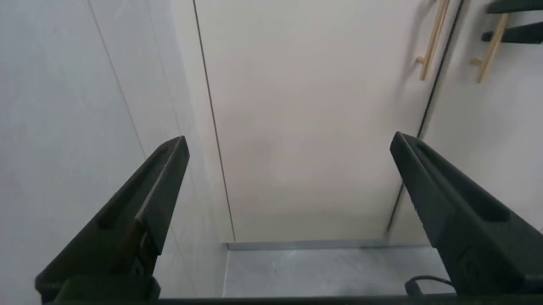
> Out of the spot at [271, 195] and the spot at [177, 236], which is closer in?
spot at [177, 236]
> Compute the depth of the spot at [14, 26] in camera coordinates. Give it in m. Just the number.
0.147
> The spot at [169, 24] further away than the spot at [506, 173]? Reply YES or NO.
NO
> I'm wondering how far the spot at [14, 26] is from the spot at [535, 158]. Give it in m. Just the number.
0.848
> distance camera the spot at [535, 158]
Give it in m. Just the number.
0.598
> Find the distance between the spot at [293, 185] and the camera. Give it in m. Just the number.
0.610
